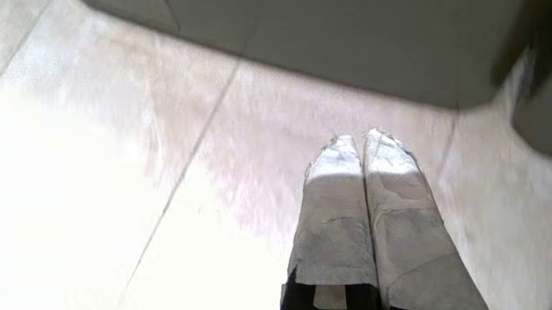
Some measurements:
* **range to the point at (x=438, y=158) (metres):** 0.698
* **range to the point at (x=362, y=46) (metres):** 0.632
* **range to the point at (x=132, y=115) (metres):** 0.766
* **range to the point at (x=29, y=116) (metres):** 0.780
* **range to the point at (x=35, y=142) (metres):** 0.763
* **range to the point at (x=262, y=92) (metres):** 0.760
